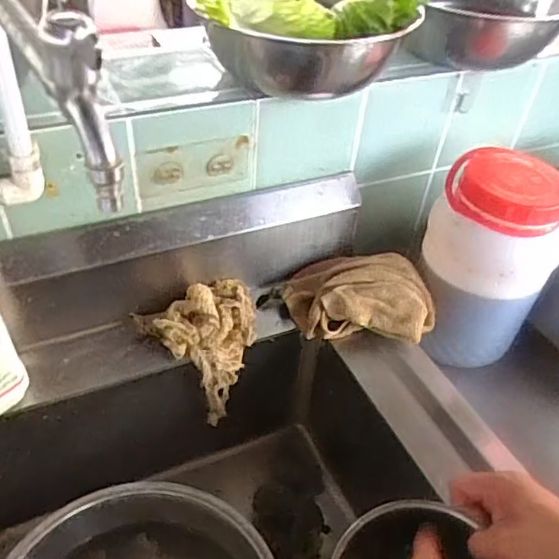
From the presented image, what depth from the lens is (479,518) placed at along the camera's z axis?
1.485 ft

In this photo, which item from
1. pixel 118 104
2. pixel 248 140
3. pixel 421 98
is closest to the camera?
pixel 118 104

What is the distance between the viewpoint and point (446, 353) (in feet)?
2.665

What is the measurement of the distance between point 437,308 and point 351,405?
7.20 inches

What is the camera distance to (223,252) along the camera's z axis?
744 mm

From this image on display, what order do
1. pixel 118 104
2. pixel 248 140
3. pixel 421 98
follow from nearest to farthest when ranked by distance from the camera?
pixel 118 104 < pixel 248 140 < pixel 421 98

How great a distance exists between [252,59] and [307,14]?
0.287 feet

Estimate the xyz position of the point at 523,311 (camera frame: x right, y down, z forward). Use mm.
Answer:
(345, 48, 801)

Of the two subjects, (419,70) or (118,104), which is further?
(419,70)

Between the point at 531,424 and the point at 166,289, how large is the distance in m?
0.551

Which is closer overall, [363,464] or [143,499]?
[143,499]

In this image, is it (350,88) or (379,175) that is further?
(379,175)

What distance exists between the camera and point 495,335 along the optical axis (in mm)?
808

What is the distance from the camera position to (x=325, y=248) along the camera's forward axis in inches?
32.24

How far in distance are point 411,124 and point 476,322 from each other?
0.289m

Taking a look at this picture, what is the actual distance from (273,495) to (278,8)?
0.625 meters

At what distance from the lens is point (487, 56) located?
0.739 metres

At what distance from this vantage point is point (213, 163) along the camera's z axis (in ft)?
2.283

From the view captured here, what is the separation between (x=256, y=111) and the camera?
666 mm

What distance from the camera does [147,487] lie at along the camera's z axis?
69.6 centimetres

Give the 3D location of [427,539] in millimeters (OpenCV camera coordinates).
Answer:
(120, 212, 444)

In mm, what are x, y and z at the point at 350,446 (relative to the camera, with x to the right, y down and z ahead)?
(104, 246, 812)

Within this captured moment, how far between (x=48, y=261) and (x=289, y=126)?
1.069ft
